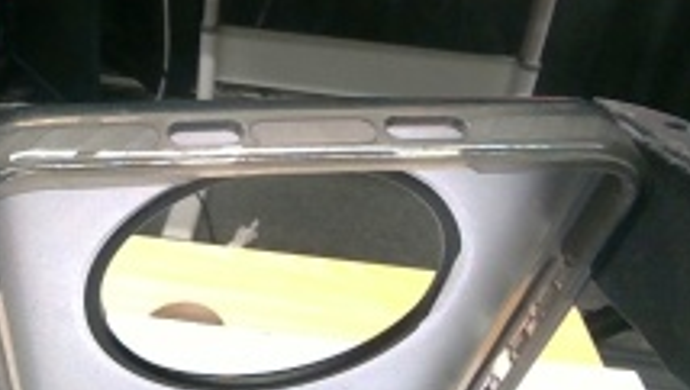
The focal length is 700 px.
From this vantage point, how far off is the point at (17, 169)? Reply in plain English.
The point at (17, 169) sits 0.07 m from the camera.
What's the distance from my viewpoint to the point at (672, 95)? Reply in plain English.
The distance from the camera to the point at (672, 95) is 2.19 m.
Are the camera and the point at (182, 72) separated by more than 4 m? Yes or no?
no
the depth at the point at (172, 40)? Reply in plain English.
The point at (172, 40) lies at roughly 1.75 m from the camera.
